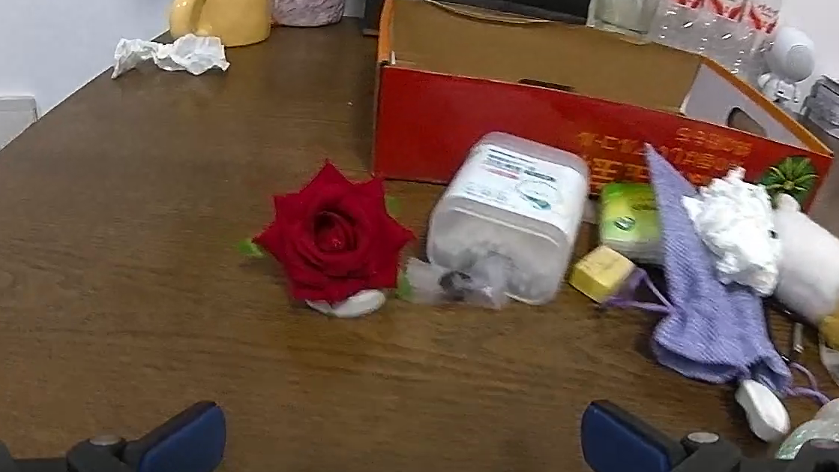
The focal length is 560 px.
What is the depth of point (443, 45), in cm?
49.8
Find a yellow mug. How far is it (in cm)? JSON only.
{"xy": [224, 5], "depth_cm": 50.5}
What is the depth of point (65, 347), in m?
0.203
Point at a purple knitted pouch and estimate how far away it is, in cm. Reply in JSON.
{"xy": [699, 276], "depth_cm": 23.6}
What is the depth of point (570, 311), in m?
0.258
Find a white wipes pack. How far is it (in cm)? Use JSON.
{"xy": [504, 214], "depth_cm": 24.2}
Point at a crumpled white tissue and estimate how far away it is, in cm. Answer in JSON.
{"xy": [738, 227], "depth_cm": 24.7}
